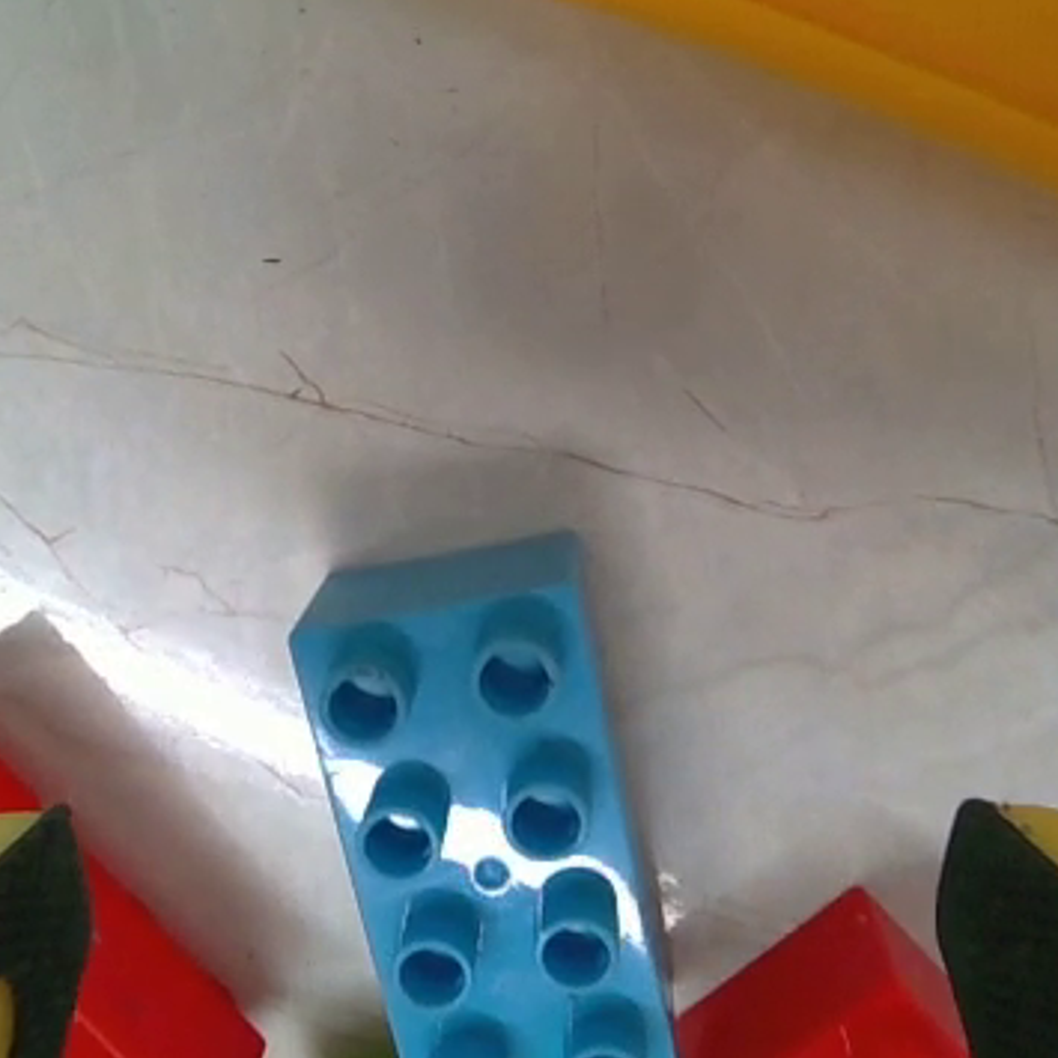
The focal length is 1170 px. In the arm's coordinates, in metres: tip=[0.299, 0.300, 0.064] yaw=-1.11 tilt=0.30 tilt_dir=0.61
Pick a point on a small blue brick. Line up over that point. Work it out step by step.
Small blue brick: pixel (451, 666)
Going straight down, the gripper lands at: (523, 719)
Offset right in the picture ≈ -0.009 m
Offset up in the picture ≈ 0.005 m
Picture right, in the arm's axes = (cos(yaw), sin(yaw)) = (cos(-1.11), sin(-1.11)) = (0.445, -0.896)
Picture up, in the arm's axes = (-sin(yaw), cos(yaw)) = (0.896, 0.445)
Move = offset right * picture right + offset up * picture up = -0.009 * (0.445, -0.896) + 0.005 * (0.896, 0.445) = (0.000, 0.010) m
Target = tip + move = (0.299, 0.300) + (0.000, 0.010) = (0.299, 0.310) m
Length of the move = sqrt(0.000^2 + 0.010^2) = 0.010 m
Lined up before the move (within 0.02 m)? 0.010 < 0.02, so yes
